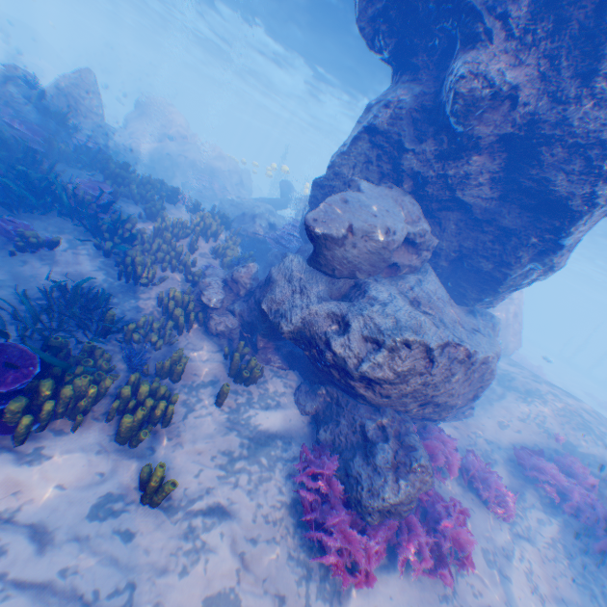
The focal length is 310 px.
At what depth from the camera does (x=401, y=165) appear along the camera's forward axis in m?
7.73

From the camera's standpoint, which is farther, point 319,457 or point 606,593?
point 606,593

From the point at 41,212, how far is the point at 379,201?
28.0 ft

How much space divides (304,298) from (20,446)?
4828 mm

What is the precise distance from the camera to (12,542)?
328 cm

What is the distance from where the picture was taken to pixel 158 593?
11.3 ft

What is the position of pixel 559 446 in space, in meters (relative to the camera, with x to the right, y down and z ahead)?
(8.53, 4.77, 10.25)

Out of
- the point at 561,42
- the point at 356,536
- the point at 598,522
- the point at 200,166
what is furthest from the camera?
the point at 200,166

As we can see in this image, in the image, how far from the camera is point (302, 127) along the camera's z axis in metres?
49.3

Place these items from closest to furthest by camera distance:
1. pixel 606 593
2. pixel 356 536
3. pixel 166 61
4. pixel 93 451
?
1. pixel 93 451
2. pixel 356 536
3. pixel 606 593
4. pixel 166 61

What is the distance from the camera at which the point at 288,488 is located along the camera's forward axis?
5.45m

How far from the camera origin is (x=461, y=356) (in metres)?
6.20

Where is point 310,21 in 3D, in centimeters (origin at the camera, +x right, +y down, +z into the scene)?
(42, -1609, 1761)

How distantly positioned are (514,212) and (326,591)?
8422mm

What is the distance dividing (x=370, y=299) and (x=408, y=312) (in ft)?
2.61

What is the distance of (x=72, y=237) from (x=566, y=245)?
1210cm

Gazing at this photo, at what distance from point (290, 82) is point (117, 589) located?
36.4 m

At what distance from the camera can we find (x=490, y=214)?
7710 mm

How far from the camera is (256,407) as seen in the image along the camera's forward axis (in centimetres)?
669

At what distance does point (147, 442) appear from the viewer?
5.02 meters

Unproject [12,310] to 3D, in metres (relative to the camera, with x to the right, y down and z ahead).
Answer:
(-5.62, 0.14, 5.97)

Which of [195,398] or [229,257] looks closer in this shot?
[195,398]

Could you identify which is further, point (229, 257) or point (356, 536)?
point (229, 257)
